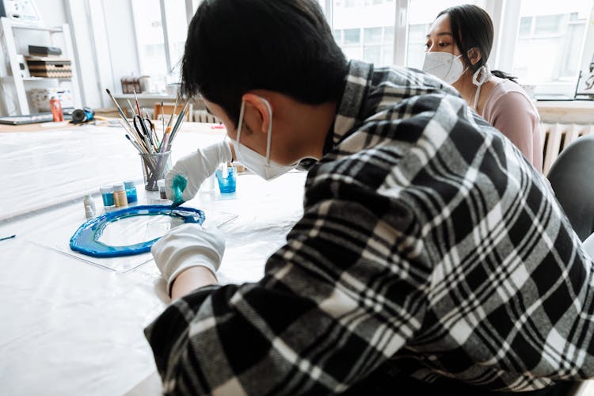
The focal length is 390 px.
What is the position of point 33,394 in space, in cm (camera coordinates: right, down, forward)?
(-29, 22, 43)

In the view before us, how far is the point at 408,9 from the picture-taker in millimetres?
2656

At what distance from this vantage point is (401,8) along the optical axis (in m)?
2.67

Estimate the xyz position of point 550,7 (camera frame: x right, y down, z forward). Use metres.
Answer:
(1.55, -1.16, 2.36)

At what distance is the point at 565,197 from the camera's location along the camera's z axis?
0.94 metres

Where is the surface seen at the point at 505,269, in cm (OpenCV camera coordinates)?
(23, 8, 43)

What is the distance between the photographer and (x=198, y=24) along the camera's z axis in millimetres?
520

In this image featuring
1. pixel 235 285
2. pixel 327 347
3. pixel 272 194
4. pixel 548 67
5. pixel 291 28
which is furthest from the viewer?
pixel 548 67

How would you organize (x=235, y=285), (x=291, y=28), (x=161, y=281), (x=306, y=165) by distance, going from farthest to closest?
1. (x=306, y=165)
2. (x=161, y=281)
3. (x=291, y=28)
4. (x=235, y=285)

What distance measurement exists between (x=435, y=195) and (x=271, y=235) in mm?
503

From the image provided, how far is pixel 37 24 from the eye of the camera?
3.14 metres

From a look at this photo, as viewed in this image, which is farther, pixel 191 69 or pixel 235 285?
pixel 191 69

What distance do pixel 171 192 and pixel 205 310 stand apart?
67 centimetres

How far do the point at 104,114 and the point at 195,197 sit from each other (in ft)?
10.7

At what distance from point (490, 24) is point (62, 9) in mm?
3787

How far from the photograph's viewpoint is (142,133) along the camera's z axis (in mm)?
1090

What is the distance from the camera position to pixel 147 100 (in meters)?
3.92

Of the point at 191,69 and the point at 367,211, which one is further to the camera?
the point at 191,69

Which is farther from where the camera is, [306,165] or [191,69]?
[306,165]

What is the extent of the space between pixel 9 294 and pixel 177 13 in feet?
12.4

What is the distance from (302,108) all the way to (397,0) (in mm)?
2531

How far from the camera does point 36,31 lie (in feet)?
10.9

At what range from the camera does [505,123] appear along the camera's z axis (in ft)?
4.33
